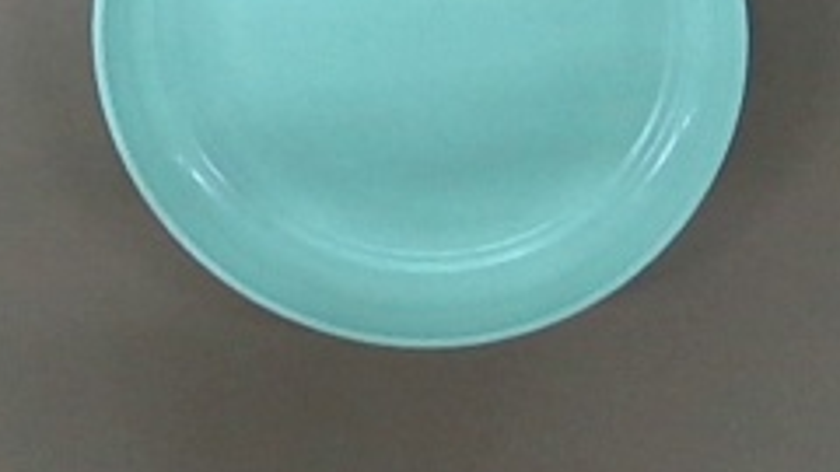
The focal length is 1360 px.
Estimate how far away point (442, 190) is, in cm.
44.5
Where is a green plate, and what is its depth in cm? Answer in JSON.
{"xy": [421, 8], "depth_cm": 42.7}
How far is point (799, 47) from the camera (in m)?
0.435
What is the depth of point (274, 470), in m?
0.491
